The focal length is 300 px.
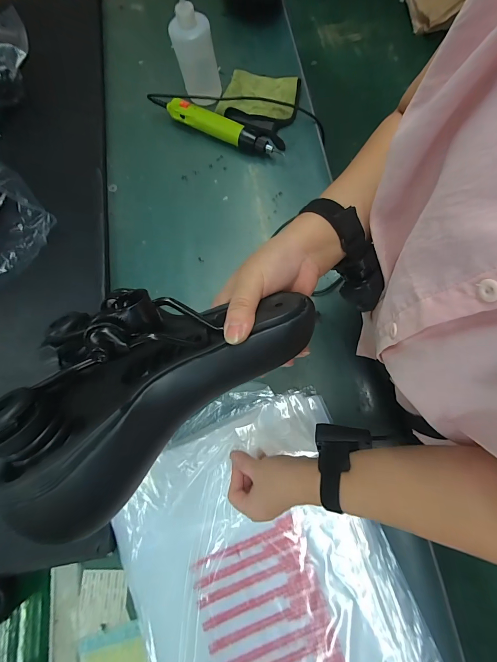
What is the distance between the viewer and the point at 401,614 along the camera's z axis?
0.455 meters

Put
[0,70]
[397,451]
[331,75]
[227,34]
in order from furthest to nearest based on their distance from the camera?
[331,75] > [227,34] > [0,70] > [397,451]

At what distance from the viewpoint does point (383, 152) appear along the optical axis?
10.38 inches

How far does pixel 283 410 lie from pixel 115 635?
1.189 ft

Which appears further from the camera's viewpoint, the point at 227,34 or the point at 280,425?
the point at 227,34

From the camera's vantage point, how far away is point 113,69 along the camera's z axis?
0.636m

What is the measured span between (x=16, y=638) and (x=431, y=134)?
2.430 feet

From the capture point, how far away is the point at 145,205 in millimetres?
569

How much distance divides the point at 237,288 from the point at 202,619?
1.576ft

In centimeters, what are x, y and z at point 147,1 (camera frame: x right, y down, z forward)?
(-24.8, -82.1, 64.8)

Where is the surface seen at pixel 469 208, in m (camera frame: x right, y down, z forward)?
(0.123, -0.070, 0.151)

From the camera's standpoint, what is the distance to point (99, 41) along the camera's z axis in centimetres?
64.5

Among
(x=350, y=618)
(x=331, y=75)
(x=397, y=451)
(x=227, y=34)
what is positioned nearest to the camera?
(x=397, y=451)

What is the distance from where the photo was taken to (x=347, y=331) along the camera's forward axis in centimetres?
51.6

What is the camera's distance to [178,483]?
1.621 ft

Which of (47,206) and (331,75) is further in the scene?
(331,75)

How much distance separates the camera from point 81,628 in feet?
1.595

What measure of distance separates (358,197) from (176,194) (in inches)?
16.67

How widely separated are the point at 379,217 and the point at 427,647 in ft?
1.799

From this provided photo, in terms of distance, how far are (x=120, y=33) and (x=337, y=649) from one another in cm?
121.6

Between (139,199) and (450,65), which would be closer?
(450,65)

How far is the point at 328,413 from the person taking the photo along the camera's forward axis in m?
0.489

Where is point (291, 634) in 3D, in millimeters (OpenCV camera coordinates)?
(61, 387, 461)
